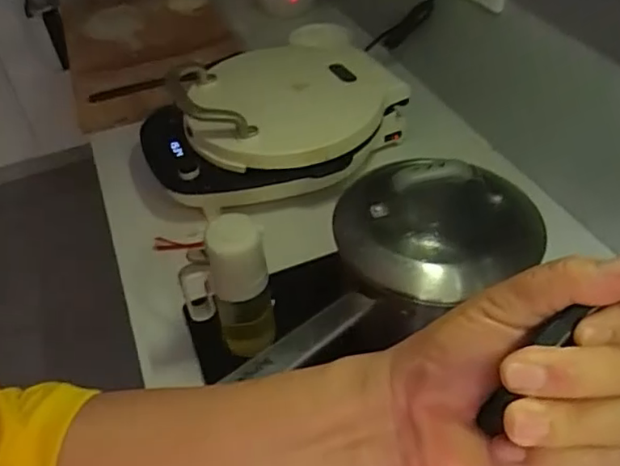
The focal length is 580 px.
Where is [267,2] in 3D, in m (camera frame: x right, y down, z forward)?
(-0.091, -0.492, 1.204)

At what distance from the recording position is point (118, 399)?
1.029 feet

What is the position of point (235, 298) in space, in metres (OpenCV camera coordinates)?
(-0.077, 0.065, 0.593)

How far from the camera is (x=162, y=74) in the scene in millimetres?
1069

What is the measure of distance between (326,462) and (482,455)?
67mm

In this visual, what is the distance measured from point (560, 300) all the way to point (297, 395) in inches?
4.89

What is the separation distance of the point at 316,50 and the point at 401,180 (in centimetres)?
48.6

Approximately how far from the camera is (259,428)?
0.28 m

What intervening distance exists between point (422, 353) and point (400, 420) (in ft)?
0.10

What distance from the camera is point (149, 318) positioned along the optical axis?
73.8 cm

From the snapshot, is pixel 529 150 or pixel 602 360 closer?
pixel 602 360

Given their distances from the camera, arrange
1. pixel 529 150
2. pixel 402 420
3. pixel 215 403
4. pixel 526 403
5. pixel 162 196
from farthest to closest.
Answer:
1. pixel 162 196
2. pixel 529 150
3. pixel 215 403
4. pixel 402 420
5. pixel 526 403

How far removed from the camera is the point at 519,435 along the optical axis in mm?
205

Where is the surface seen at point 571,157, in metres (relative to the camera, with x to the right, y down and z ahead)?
(0.295, -0.087, 0.671)

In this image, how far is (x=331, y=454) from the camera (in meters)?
0.27

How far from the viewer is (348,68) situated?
88.9 centimetres

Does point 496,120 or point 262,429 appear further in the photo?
point 496,120

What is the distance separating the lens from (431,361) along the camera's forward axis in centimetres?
24.7

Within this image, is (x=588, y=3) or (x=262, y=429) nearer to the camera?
(x=262, y=429)

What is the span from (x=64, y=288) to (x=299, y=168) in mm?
1784

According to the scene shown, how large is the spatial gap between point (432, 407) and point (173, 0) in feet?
3.92

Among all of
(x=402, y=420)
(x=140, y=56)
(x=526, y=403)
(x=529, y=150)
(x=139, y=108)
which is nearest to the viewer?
(x=526, y=403)

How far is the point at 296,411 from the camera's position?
10.78 inches
